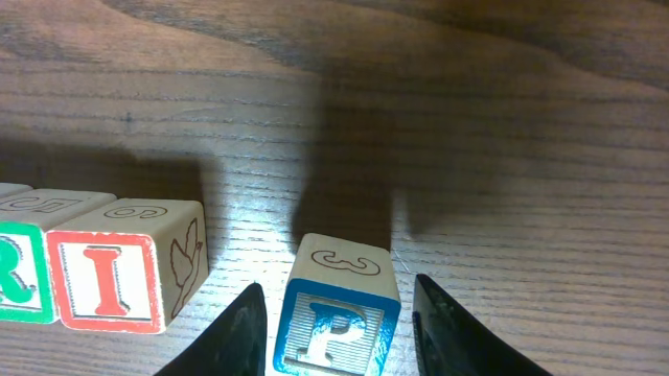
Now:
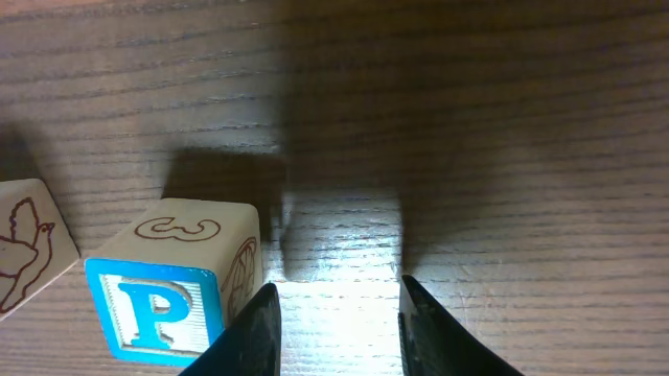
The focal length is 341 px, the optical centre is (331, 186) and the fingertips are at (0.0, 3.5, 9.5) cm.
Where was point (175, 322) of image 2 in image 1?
[343, 343]
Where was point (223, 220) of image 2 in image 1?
[376, 261]
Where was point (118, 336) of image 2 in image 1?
[285, 350]
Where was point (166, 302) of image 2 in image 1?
[344, 324]
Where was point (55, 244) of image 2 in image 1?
[201, 260]
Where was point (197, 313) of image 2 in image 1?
[367, 337]
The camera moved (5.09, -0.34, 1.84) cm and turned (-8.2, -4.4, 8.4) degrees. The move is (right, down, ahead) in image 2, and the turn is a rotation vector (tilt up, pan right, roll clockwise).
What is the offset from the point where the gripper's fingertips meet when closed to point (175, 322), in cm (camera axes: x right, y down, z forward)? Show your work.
Same point in image 1: (343, 343)
Lens distortion: small
Corrected for the turn = (343, 343) rotated by (8.2, 4.4, -8.4) degrees = (386, 283)
Shift in x = 386 - 175 = 211 px
Pixels from centre = 386 - 331 = 55 px
Depth = (focal length · move right - pixels from centre · move ahead) / shift = (341 · 5.09 - 55 · 1.84) / 211 = (1735.69 - 101.2) / 211 = 1634.49 / 211 = 7.7 cm
Right of the camera = (x - centre x) · depth / focal length = (175 - 331) · 7.7 / 341 = -3.5 cm
Down from the camera = (y - centre y) · depth / focal length = (322 - 186) · 7.7 / 341 = 3.1 cm
From the fingertips = (right, down, depth) - fingertips = (-3.5, 3.1, 7.7) - (0.0, 3.5, 9.5) = (-3.5, -0.4, -1.8) cm
Would closing now pinch that exact spot? maybe
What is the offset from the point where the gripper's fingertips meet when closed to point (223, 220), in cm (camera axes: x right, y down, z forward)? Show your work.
Same point in image 1: (376, 261)
Lens distortion: small
Corrected for the turn = (376, 261) rotated by (8.2, 4.4, -8.4) degrees = (409, 203)
Shift in x = 409 - 223 = 186 px
Pixels from centre = 409 - 331 = 78 px
Depth = (focal length · move right - pixels from centre · move ahead) / shift = (341 · 5.09 - 78 · 1.84) / 186 = (1735.69 - 143.52) / 186 = 1592.17 / 186 = 8.6 cm
Right of the camera = (x - centre x) · depth / focal length = (223 - 331) · 8.6 / 341 = -2.7 cm
Down from the camera = (y - centre y) · depth / focal length = (220 - 186) · 8.6 / 341 = 0.9 cm
From the fingertips = (right, down, depth) - fingertips = (-2.7, 0.9, 8.6) - (0.0, 3.5, 9.5) = (-2.7, -2.6, -0.9) cm
Would closing now pinch that exact spot? no
